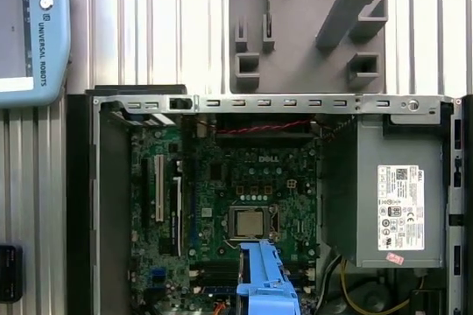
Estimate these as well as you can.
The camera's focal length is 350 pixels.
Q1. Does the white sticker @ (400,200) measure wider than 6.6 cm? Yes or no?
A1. no

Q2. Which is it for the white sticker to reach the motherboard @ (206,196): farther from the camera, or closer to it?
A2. farther

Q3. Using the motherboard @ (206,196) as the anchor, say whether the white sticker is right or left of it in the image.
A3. right

